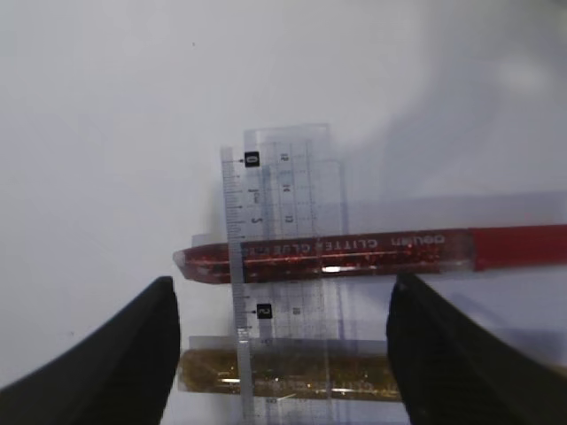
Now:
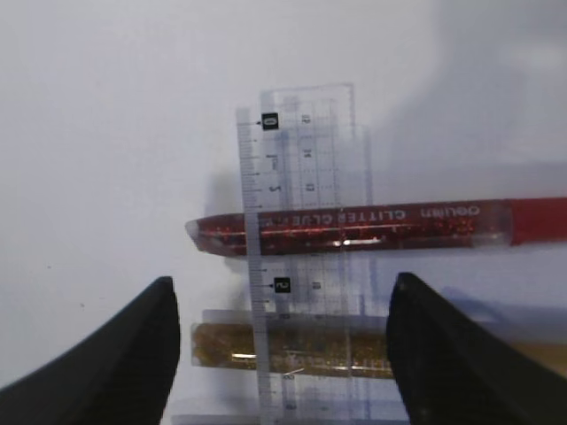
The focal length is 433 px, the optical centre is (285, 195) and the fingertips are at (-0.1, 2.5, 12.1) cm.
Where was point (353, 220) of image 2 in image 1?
[330, 249]
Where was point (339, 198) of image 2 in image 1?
[316, 229]
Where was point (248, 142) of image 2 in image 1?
[232, 178]
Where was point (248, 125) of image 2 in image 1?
[232, 162]
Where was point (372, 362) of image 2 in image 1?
[350, 384]
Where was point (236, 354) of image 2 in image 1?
[222, 379]
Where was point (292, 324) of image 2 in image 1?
[274, 348]
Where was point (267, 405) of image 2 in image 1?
out of view
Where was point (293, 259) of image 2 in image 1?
[274, 286]
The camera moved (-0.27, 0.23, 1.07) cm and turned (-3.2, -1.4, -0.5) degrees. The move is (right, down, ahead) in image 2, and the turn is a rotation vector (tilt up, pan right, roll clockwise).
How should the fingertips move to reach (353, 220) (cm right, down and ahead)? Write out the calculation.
Same point in image 1: (330, 249)
Lens distortion: small
Without the rotation = (330, 249) rotated by (3.2, 1.4, 0.5) degrees = (340, 225)
Disparity in x = 340 − 353 = -13 px
Pixels from centre = 340 − 285 = 55 px
Depth = (focal length × move right − pixels from centre × move ahead) ÷ disparity = (433 × (-0.27) − 55 × 1.07) ÷ (-13) = (-116.91 − 58.85) ÷ (-13) = -175.76 ÷ (-13) = 13.5 cm
Right of the camera = (x − centre x) × depth ÷ focal length = (353 − 285) × 13.5 ÷ 433 = 2.1 cm
Down from the camera = (y − centre y) × depth ÷ focal length = (220 − 195) × 13.5 ÷ 433 = 0.8 cm
From the fingertips = (right, down, depth) − fingertips = (2.1, 0.8, 13.5) − (-0.1, 2.5, 12.1) = (2.2, -1.7, 1.4) cm
Would the fingertips close on that exact spot? no
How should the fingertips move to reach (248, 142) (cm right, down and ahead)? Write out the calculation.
Same point in image 1: (232, 178)
Lens distortion: small
Without the rotation = (232, 178) rotated by (3.2, 1.4, 0.5) degrees = (243, 153)
Disparity in y = 153 − 142 = 11 px
Pixels from centre = 153 − 195 = -42 px
Depth = (focal length × move down − pixels from centre × move ahead) ÷ disparity = (433 × 0.23 − (-42) × 1.07) ÷ 11 = (99.59 − (-44.94)) ÷ 11 = 144.53 ÷ 11 = 13.1 cm
Right of the camera = (x − centre x) × depth ÷ focal length = (248 − 285) × 13.1 ÷ 433 = -1.1 cm
Down from the camera = (y − centre y) × depth ÷ focal length = (142 − 195) × 13.1 ÷ 433 = -1.6 cm
From the fingertips = (right, down, depth) − fingertips = (-1.1, -1.6, 13.1) − (-0.1, 2.5, 12.1) = (-1.0, -4.1, 1.0) cm
Would the fingertips close on that exact spot? no
